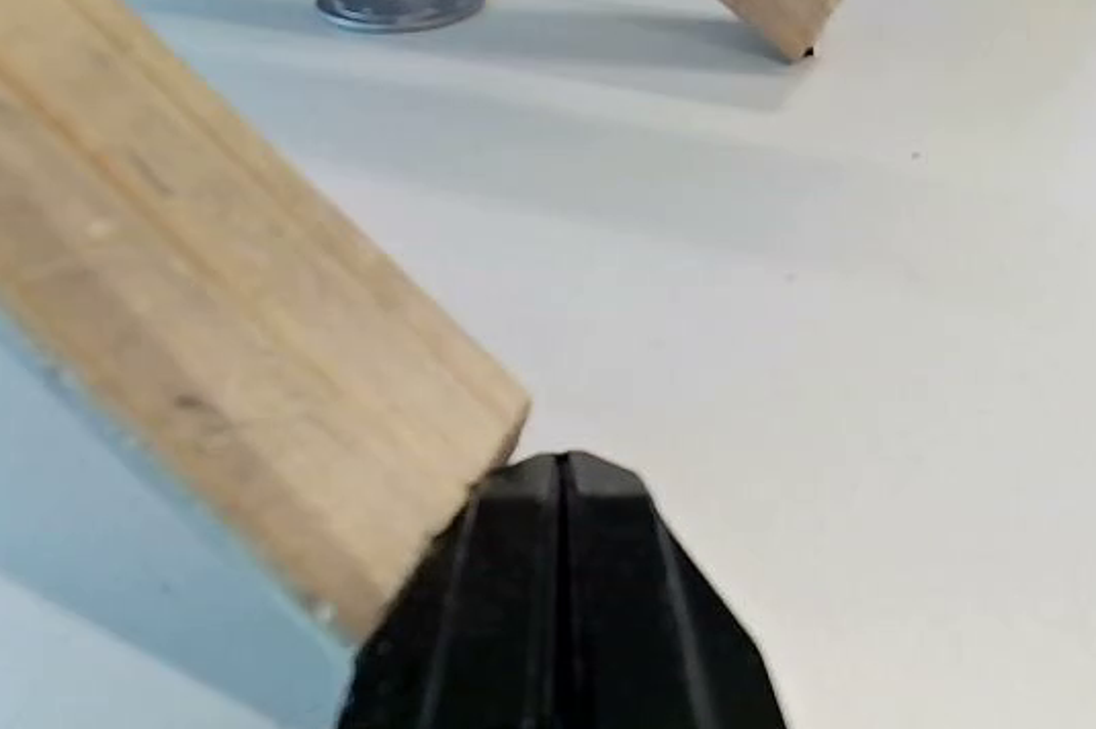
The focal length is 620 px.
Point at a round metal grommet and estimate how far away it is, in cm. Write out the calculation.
Pixel: (402, 3)
Edge pixels: (316, 1), (484, 1)
Apparent size = 484 - 316 = 168 px
True size ~ 6.4 cm
Distance = focal length * true size / apparent size = 620 * 6.4 / 168 = 23.6 cm
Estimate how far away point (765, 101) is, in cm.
18.1
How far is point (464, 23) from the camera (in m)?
0.22
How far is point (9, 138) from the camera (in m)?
0.08
